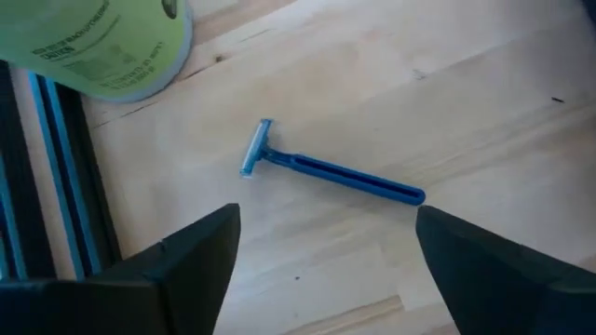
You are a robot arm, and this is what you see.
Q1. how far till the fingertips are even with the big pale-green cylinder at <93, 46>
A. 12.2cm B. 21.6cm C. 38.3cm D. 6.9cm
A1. D

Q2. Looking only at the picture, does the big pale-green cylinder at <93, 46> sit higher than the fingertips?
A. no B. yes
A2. B

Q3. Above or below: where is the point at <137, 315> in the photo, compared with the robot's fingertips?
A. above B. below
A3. B

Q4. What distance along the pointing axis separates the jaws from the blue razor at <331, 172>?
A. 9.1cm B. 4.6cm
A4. A

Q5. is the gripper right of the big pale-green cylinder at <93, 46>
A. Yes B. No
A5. A

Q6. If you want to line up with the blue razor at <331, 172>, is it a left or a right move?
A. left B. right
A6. B

